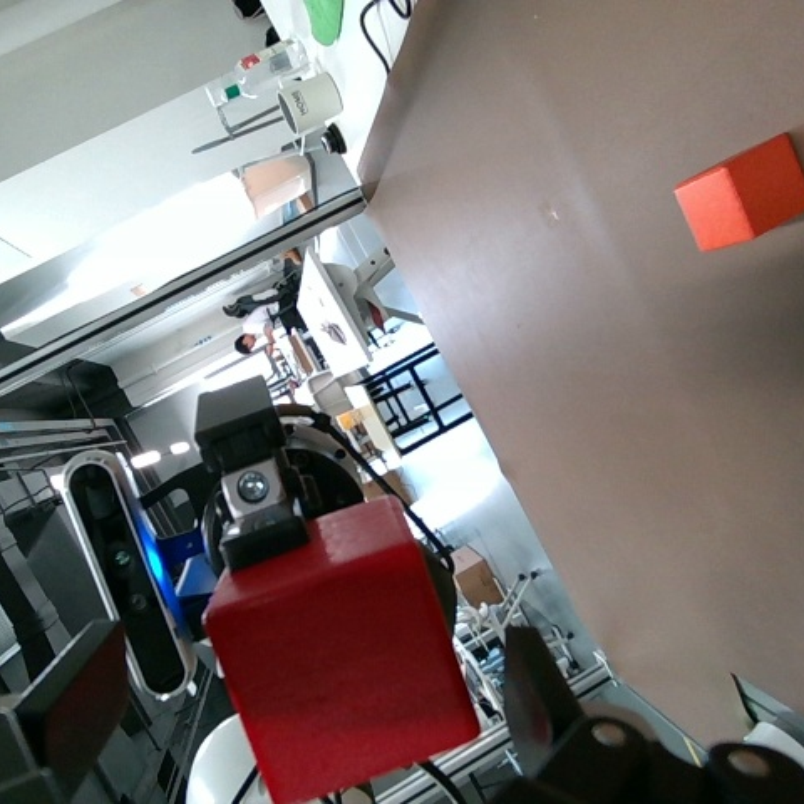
- fingers to the red block seen at (x=756, y=191) forward along the gripper's pointing direction: 24 cm
- lateral correction for the red block seen at (x=756, y=191): Right
- wrist image vertical delta from the tool axis to the red block seen at (x=756, y=191): 16 cm up
